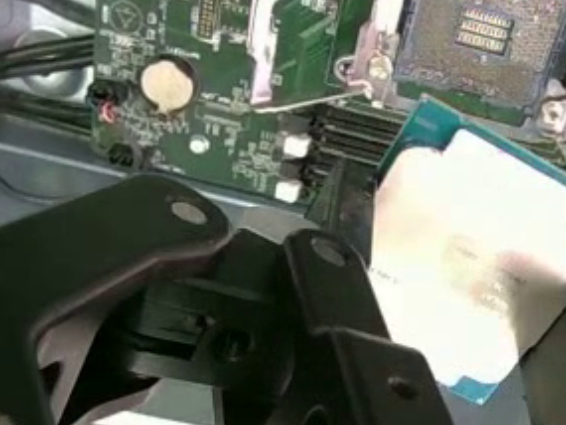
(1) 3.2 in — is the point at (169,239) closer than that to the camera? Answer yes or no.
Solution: No
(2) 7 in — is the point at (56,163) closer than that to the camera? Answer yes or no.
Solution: No
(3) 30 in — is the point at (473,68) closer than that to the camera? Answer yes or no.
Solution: Yes
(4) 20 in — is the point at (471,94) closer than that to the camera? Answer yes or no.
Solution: Yes
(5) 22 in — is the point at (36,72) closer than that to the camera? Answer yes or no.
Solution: Yes
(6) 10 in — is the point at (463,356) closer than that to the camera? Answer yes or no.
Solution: Yes
